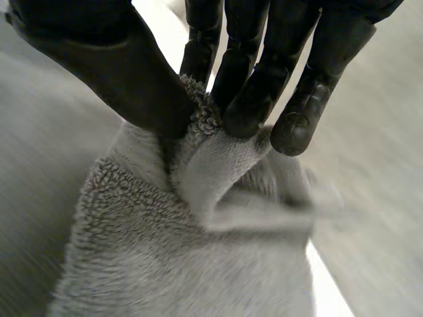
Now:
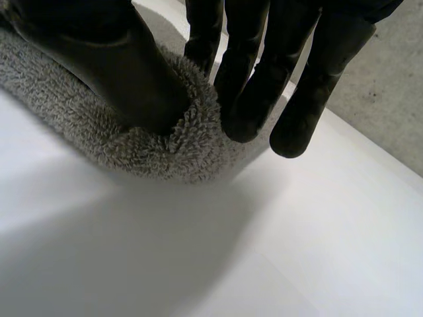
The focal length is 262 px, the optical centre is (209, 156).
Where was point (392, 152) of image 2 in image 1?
[341, 287]
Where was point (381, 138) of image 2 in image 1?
[336, 269]
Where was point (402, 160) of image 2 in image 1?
[347, 299]
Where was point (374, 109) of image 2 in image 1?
[338, 238]
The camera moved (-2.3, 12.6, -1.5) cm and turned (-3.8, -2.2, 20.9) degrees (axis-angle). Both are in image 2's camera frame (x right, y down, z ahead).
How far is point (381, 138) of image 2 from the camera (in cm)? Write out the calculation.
Same point in image 1: (336, 269)
Lens distortion: small
With the camera's turn undone = (336, 269) rotated by (3.8, 2.2, -20.9) degrees = (375, 198)
Parallax in y = 198 - 138 = 60 px
Pixels from centre = 198 - 156 = 42 px
Depth = (focal length × move down - pixels from centre × move ahead) / parallax = (262 × 12.6 - 42 × (-1.5)) / 60 = (3301.2 - (-63)) / 60 = 3364.2 / 60 = 56.1 cm
